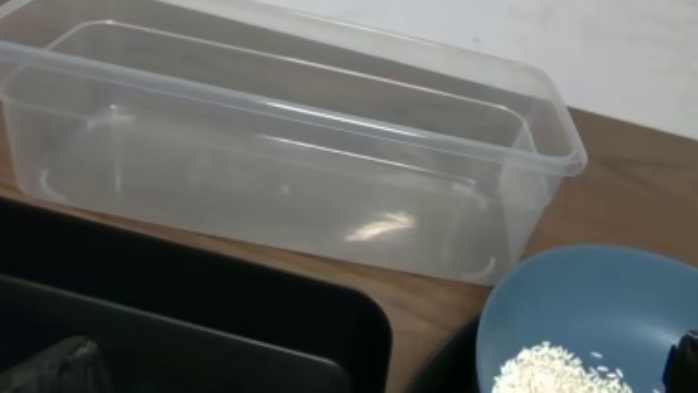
Would advancing the gripper 40 cm along its pointing direction carry the fingertips beyond the point level with the dark blue bowl at 607,300?
=> yes
Which lateral direction decreases the gripper's distance from the dark blue bowl at 607,300?
=> right
